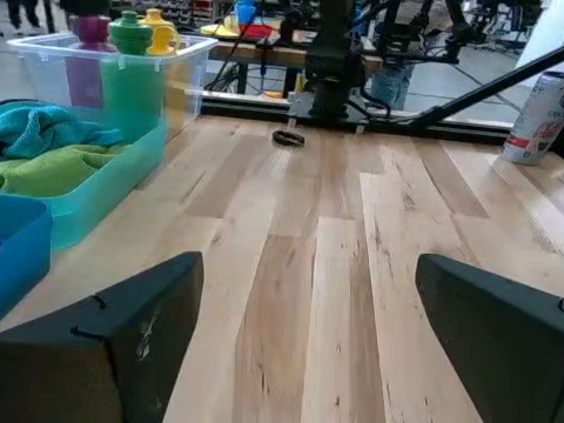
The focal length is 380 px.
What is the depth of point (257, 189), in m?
0.511
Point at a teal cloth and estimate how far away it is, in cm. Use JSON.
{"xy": [21, 123], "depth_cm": 45.3}
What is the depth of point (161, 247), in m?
0.383
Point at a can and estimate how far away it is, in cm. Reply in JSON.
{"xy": [543, 118], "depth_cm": 66.1}
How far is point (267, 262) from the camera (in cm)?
37.9
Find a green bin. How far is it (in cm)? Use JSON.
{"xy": [84, 214], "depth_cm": 37.9}
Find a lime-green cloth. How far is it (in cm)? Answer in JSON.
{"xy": [20, 170], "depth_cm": 39.6}
